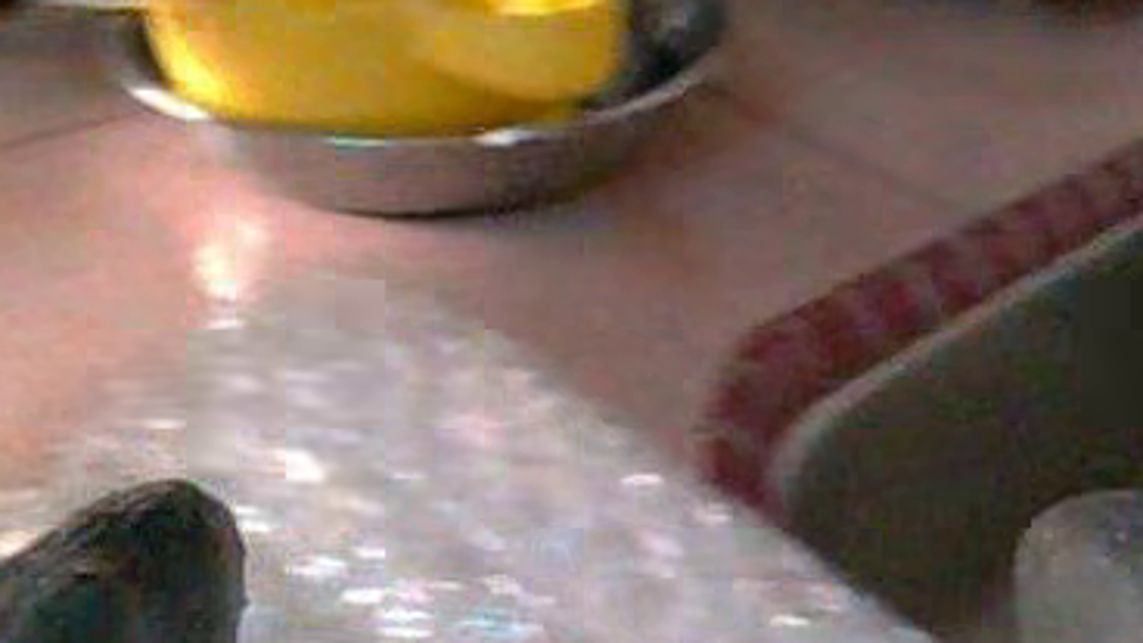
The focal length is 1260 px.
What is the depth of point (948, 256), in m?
0.299
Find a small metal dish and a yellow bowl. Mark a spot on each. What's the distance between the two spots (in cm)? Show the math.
Small metal dish: at (517, 166), depth: about 29.2 cm
Yellow bowl: at (392, 45), depth: about 26.8 cm
Difference in the image plane: about 3.3 cm
Depth difference = 29.2 - 26.8 = 2.4 cm
Straight-line distance = sqrt(difference in the image plane^2 + depth difference^2) = sqrt(3.3^2 + 2.4^2) = 4.1 cm
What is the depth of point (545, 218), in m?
0.309
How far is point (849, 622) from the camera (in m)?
0.154
